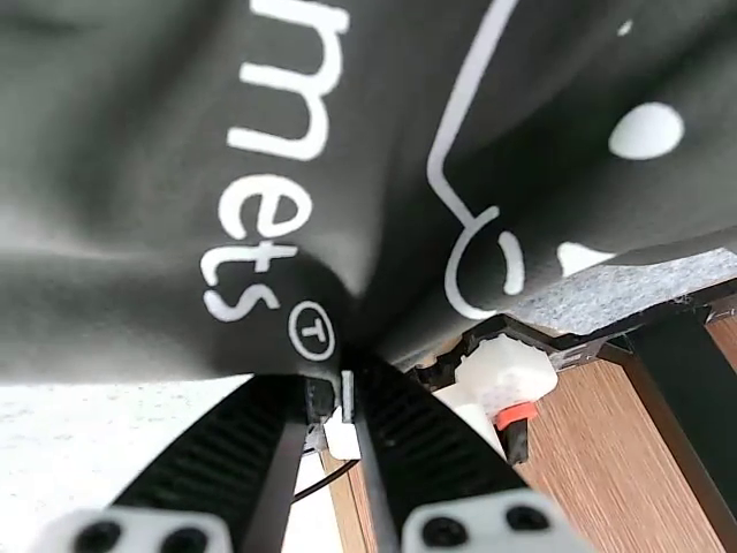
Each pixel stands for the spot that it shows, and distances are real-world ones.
- measured distance point (x=693, y=385) to point (x=591, y=484): 15 cm
- point (x=693, y=385) depth: 24 cm
- camera depth of point (x=411, y=442): 10 cm
- point (x=379, y=472) depth value: 9 cm
- spatial distance point (x=379, y=472) to point (x=218, y=442): 3 cm
- farther of point (x=252, y=529) and point (x=591, y=484): point (x=591, y=484)
- point (x=268, y=398) z-depth: 11 cm
- point (x=218, y=442) z distance from camera: 10 cm
